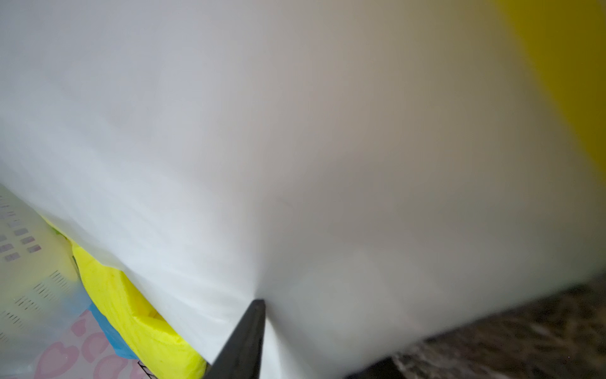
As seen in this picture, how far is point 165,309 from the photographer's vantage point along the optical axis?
127 millimetres

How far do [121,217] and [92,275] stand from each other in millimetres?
169

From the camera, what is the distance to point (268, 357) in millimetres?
102

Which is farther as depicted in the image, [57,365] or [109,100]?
[57,365]

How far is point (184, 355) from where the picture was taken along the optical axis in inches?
6.28

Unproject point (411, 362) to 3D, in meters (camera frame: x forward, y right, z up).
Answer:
(0.091, 0.048, -0.069)

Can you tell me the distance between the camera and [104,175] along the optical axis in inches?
3.24

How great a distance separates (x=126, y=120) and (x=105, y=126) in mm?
11

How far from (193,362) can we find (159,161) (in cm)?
16.7

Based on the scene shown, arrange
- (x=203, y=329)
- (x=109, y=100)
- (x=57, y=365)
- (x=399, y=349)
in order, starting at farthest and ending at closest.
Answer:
(x=57, y=365) → (x=203, y=329) → (x=399, y=349) → (x=109, y=100)

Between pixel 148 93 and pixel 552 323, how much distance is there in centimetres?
12.8

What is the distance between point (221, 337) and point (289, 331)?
0.163 feet

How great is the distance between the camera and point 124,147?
0.070 m

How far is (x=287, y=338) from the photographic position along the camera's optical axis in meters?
0.091

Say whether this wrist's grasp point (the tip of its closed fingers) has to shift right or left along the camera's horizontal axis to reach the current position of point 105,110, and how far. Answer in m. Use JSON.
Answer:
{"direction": "left", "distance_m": 0.063}

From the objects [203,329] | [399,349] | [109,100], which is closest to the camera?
[109,100]

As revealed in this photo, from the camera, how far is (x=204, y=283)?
0.097m

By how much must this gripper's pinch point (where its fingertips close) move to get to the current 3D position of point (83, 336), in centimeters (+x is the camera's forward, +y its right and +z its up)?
(49.1, -60.2, -32.6)

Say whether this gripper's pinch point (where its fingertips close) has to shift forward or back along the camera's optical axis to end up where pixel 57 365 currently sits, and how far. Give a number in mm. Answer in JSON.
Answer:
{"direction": "forward", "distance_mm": 447}

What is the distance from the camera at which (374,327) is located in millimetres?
76

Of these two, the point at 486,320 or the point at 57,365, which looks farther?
the point at 57,365

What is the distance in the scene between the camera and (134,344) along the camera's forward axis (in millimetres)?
190

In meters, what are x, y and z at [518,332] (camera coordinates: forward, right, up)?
(0.064, 0.066, -0.040)

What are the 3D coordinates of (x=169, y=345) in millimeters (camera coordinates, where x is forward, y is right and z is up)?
(155, -96, -106)

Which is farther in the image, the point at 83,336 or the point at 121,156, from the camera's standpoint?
the point at 83,336

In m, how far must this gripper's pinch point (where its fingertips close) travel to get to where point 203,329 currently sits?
0.064

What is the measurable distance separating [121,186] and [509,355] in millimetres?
146
